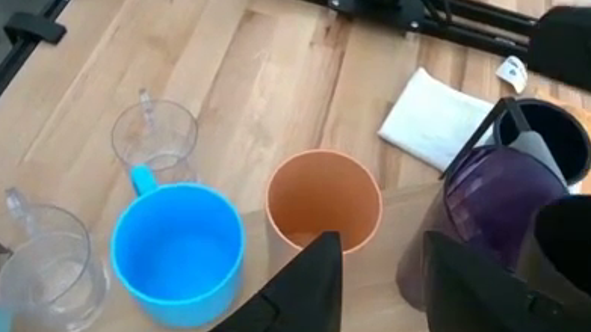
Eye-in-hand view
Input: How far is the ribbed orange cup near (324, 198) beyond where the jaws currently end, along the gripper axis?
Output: 24.0 cm in the pointing direction.
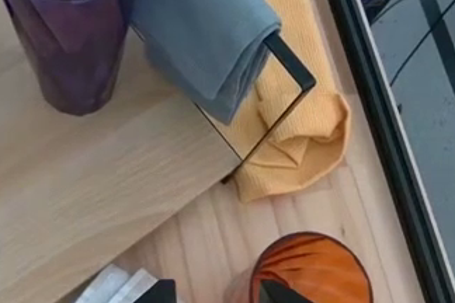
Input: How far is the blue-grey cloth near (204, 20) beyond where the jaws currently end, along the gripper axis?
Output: 21.0 cm in the pointing direction.
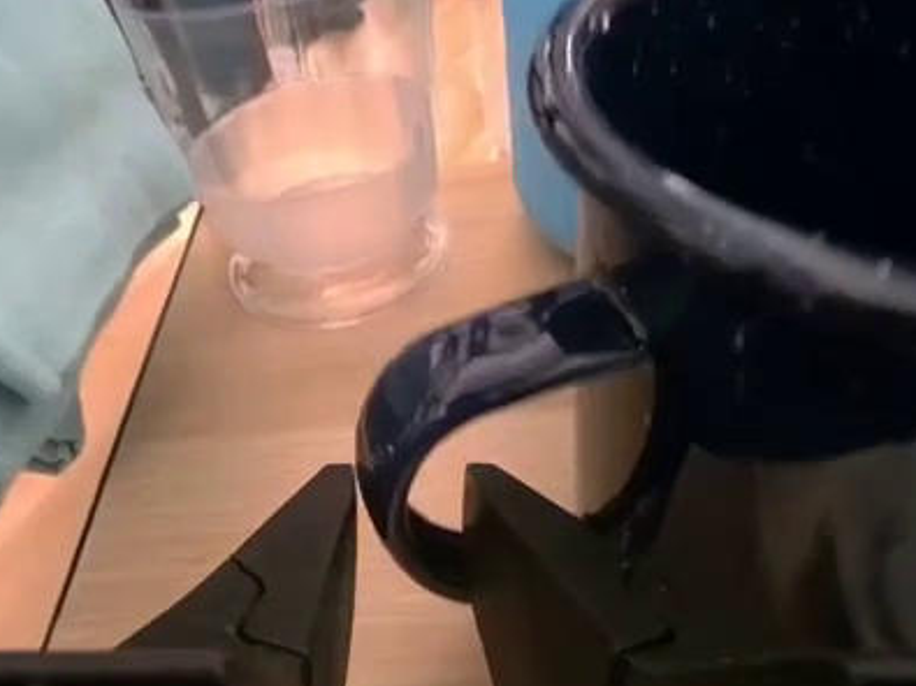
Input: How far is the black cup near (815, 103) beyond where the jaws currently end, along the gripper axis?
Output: 3.3 cm in the pointing direction.
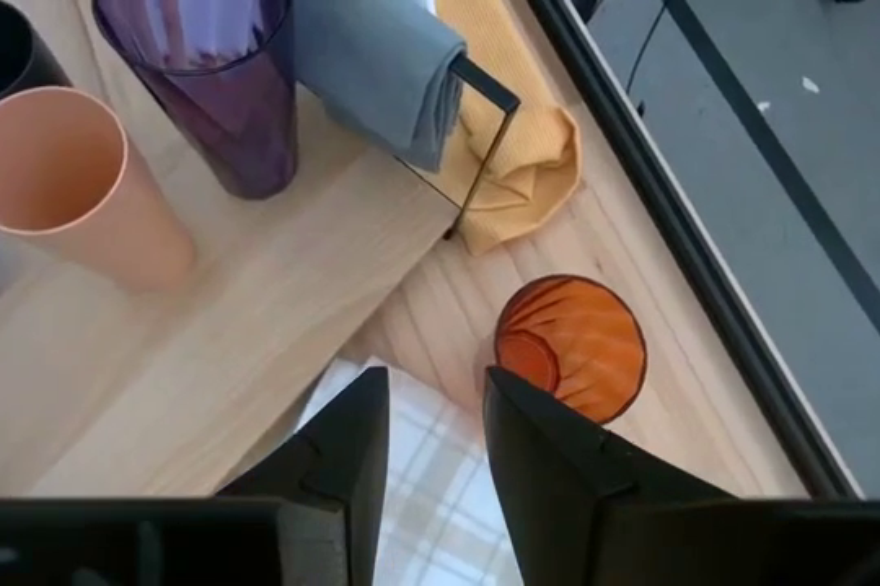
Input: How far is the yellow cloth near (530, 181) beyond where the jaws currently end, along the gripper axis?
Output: 34.8 cm in the pointing direction.
